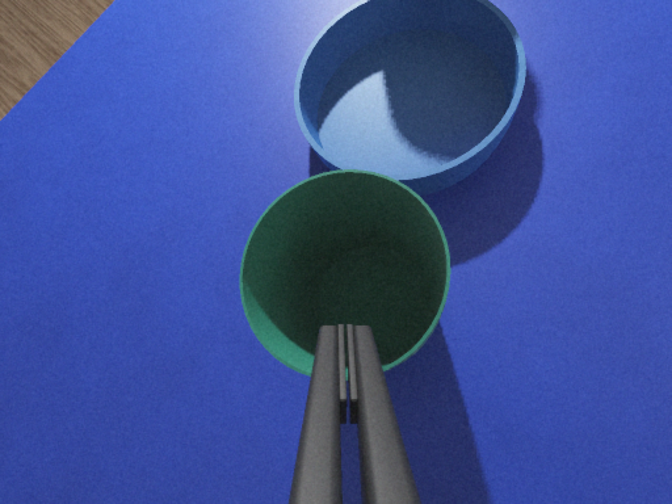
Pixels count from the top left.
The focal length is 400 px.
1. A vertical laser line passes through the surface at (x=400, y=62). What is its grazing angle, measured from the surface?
90 deg
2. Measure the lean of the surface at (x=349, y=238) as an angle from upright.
8 deg
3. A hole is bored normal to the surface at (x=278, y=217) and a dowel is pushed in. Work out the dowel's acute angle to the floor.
2 deg
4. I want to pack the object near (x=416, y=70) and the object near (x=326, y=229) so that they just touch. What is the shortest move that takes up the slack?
2.7 centimeters
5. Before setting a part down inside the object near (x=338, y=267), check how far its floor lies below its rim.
8.6 centimeters
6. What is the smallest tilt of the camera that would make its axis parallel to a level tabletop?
69 deg
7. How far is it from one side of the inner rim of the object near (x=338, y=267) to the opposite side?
8.4 centimeters
